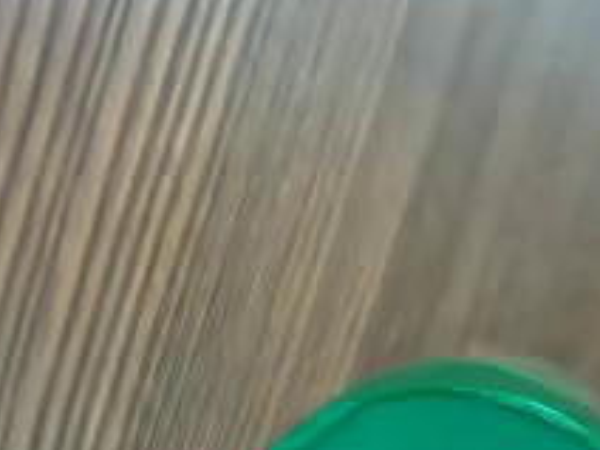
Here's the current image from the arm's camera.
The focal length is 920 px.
**Find the depth of pixel 12,43.**
Estimated at 22.9 cm.

**What's the depth of pixel 205,440 in this frame?**
That's 21.0 cm.

**What is the depth value of pixel 86,346?**
I'd estimate 21.9 cm.

